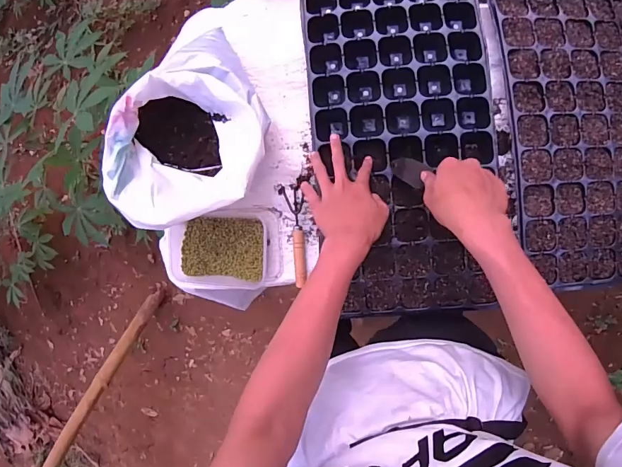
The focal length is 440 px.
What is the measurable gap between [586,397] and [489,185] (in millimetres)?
243

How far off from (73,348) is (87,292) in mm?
325

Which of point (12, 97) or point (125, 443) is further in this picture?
point (125, 443)

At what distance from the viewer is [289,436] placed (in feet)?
1.21

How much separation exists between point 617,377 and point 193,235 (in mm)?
935

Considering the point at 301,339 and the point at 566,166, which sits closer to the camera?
the point at 301,339

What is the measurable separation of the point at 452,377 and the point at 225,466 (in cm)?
27.2

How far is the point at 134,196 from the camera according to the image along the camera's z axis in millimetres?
591

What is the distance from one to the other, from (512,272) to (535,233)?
0.742 feet

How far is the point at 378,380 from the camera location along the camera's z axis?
0.48m

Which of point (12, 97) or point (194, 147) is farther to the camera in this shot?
point (12, 97)

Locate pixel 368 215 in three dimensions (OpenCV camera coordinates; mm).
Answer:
(71, -22, 529)

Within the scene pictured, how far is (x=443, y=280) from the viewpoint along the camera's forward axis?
2.010ft

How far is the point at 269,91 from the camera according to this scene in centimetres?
69.2

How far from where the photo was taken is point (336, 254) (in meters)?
0.49

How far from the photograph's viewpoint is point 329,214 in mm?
543

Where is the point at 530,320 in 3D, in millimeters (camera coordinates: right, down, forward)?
(212, 84, 378)

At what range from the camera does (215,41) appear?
2.159 ft

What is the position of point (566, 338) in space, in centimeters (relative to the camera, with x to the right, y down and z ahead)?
(24.2, 10.0, 35.4)

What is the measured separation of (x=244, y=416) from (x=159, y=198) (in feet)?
1.13

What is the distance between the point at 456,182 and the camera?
43.9cm

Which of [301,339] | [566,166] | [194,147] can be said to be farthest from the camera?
[194,147]

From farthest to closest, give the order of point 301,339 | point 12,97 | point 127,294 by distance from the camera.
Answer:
point 127,294, point 12,97, point 301,339
